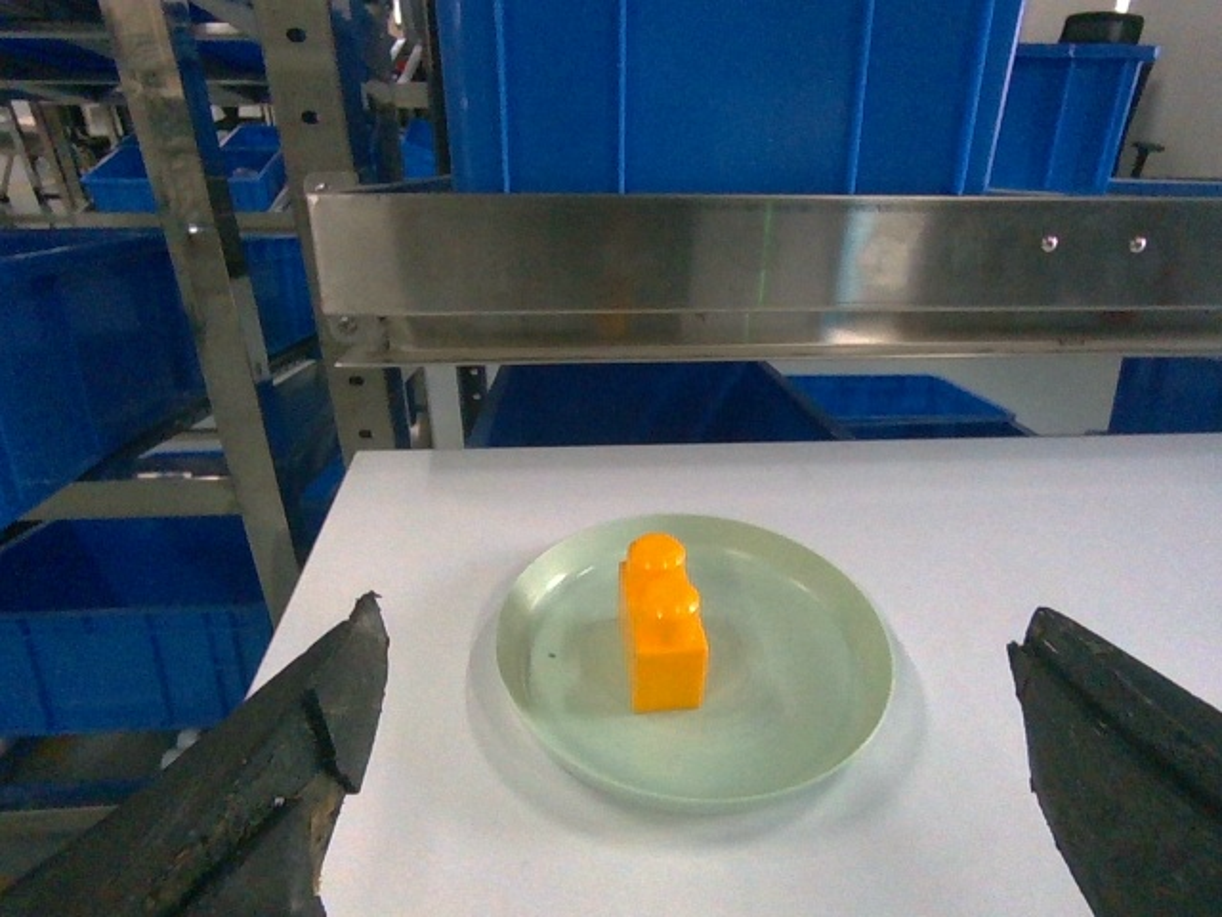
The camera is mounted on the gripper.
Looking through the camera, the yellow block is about 0.32m away.
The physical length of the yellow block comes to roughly 0.08m.
